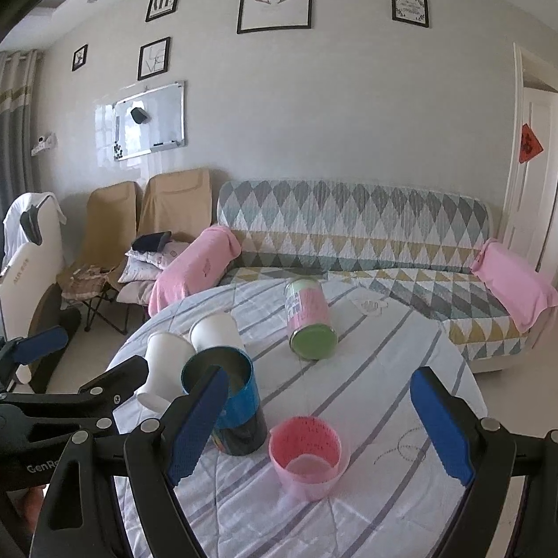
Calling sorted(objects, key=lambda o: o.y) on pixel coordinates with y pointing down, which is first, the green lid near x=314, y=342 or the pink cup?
The green lid.
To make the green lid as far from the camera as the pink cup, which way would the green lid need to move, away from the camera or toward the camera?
Toward the camera.
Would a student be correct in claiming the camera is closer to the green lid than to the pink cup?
No.
